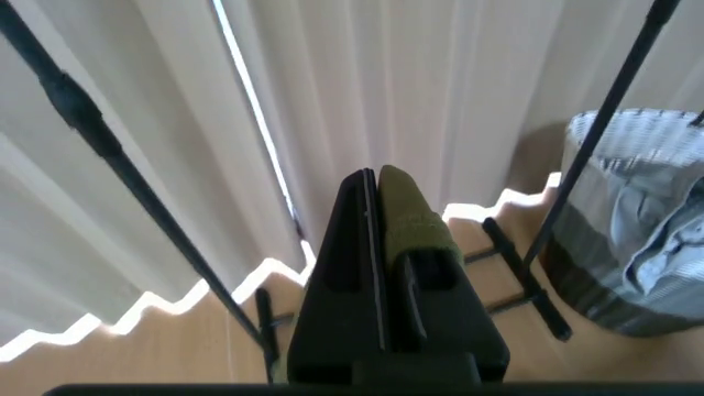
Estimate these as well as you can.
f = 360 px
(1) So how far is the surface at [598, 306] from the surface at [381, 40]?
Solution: 80.3 cm
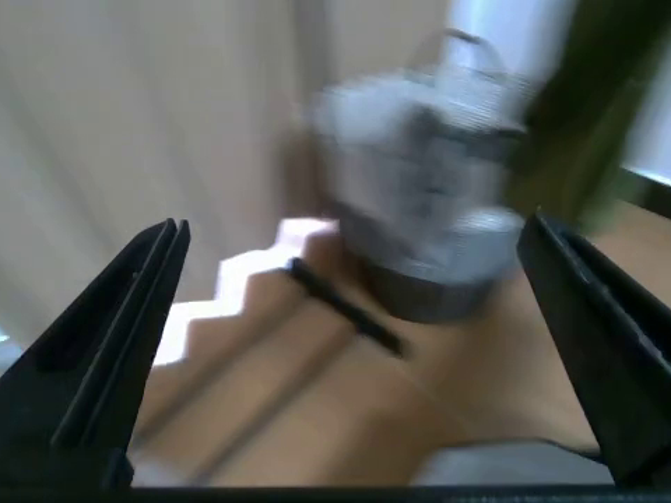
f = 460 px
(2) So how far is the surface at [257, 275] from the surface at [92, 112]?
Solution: 56.7 cm
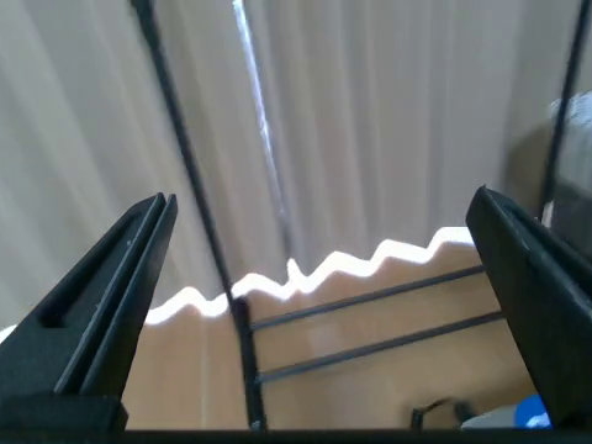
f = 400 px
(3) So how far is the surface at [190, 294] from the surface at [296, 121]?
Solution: 58.9 cm
